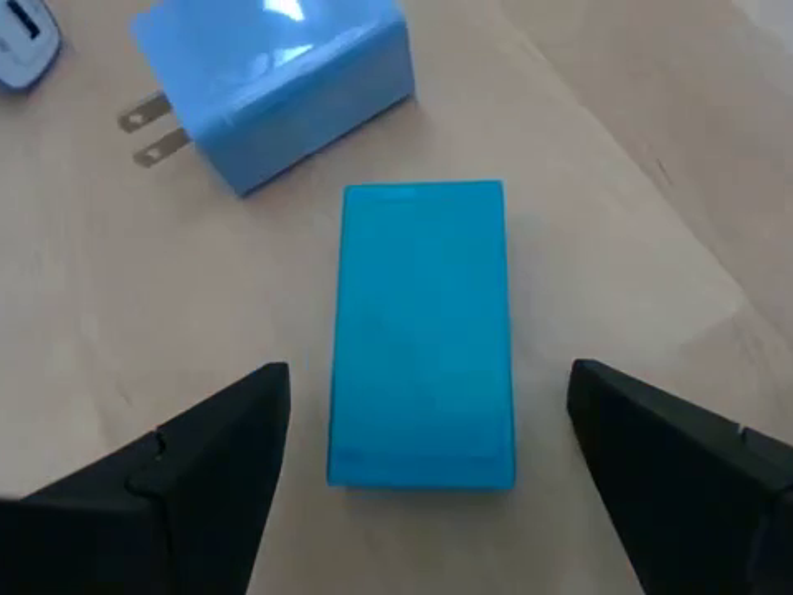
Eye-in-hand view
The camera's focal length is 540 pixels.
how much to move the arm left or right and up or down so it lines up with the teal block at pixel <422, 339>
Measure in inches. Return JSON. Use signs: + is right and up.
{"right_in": -0.1, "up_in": 0.5}
